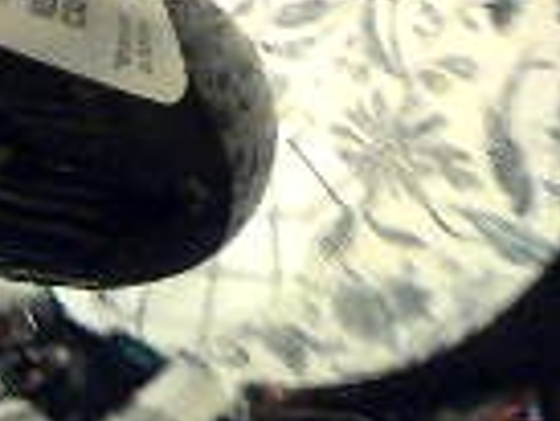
the spot at pixel (329,255) rearward offset from the spot at pixel (443,112):
7 centimetres
larger camera distance the spot at pixel (357,153) or the spot at pixel (316,288):
the spot at pixel (316,288)
the spot at pixel (292,263) depth:
30 centimetres
dist the spot at pixel (316,153) to the spot at pixel (443,112):
11 centimetres
